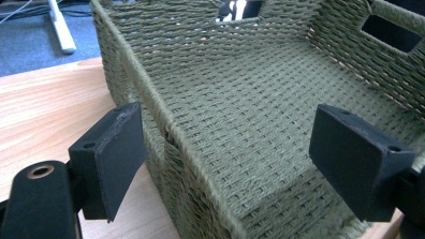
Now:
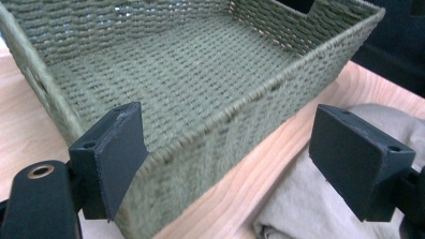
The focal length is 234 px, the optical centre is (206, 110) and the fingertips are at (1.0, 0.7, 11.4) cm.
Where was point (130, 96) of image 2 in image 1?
[209, 126]
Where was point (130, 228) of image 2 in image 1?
out of view
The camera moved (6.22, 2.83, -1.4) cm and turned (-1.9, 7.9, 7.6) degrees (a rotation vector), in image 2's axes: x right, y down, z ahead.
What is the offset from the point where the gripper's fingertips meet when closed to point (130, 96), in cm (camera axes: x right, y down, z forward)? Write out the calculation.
In image 1: (209, 126)
Lens distortion: small
With the camera's turn undone = (209, 126) rotated by (1.9, -7.9, -7.6) degrees = (178, 120)
Shift in x = 178 − 130 = 48 px
Pixels from centre = 178 − 206 = -28 px
Depth = (focal length × move right − pixels from centre × move ahead) / shift = (234 × 6.22 − (-28) × (-1.4)) / 48 = (1455.48 − 39.2) / 48 = 1416.28 / 48 = 29.5 cm
Right of the camera = (x − centre x) × depth / focal length = (130 − 206) × 29.5 / 234 = -9.6 cm
Down from the camera = (y − centre y) × depth / focal length = (96 − 110) × 29.5 / 234 = -1.8 cm
From the fingertips = (right, down, depth) − fingertips = (-9.6, -1.8, 29.5) − (1.0, 0.7, 11.4) = (-10.6, -2.5, 18.1) cm
Would closing now pinch that exact spot? no
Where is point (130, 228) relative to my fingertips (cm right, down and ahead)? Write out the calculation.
In image 1: out of view, so can't triangulate
Estimated depth ≈ 14.4 cm
Right of the camera = (x − centre x) × depth / focal length = (130 − 206) × 14.4 / 234 = -4.7 cm
Down from the camera = (y − centre y) × depth / focal length = (228 − 110) × 14.4 / 234 = 7.3 cm
From the fingertips = (right, down, depth) − fingertips = (-4.7, 7.3, 14.4) − (1.0, 0.7, 11.4) = (-5.7, 6.6, 3.0) cm
Would closing now pinch that exact spot? no
